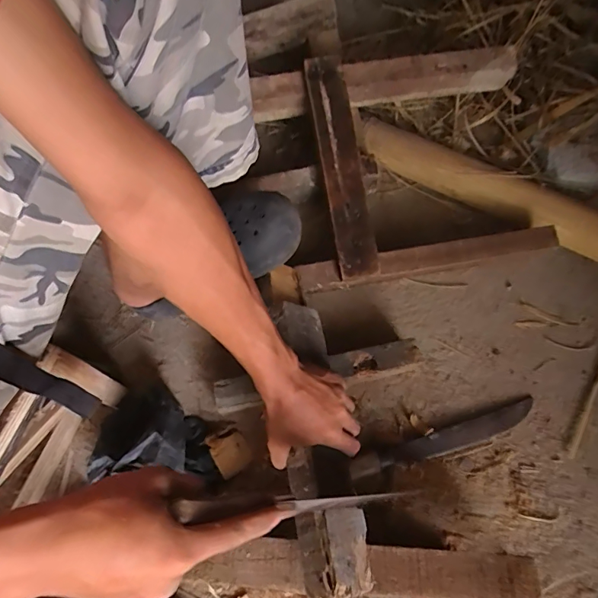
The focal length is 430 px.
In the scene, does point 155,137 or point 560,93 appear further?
point 560,93

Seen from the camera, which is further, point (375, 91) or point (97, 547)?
point (375, 91)

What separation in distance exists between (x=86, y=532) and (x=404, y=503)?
0.448 meters

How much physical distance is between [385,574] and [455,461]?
0.202 meters

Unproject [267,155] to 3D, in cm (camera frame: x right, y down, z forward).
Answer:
(-6.0, -27.5, 83.7)

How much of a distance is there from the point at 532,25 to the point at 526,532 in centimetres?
89.8

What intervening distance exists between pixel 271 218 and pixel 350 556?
387 mm

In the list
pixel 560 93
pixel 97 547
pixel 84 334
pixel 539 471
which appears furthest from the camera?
pixel 560 93

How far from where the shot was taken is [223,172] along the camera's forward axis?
44.0 cm

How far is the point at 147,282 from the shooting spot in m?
0.515

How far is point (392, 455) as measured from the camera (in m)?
0.591

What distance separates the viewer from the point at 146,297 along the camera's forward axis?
1.833 feet

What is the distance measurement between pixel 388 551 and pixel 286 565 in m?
0.115

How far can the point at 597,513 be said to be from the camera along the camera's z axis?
568mm

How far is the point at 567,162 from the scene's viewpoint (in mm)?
787

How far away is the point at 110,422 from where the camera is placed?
586mm

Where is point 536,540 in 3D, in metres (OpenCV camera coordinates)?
(0.315, 0.320, 0.555)

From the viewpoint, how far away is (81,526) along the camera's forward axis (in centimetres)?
25.1

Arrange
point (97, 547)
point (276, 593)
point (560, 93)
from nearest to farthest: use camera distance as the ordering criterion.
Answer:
point (97, 547), point (276, 593), point (560, 93)

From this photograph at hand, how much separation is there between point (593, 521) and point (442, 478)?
0.668 feet

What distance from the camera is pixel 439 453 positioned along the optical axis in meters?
0.600

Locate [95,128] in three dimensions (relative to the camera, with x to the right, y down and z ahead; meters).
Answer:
(-0.116, -0.097, 0.250)

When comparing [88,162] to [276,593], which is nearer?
[88,162]
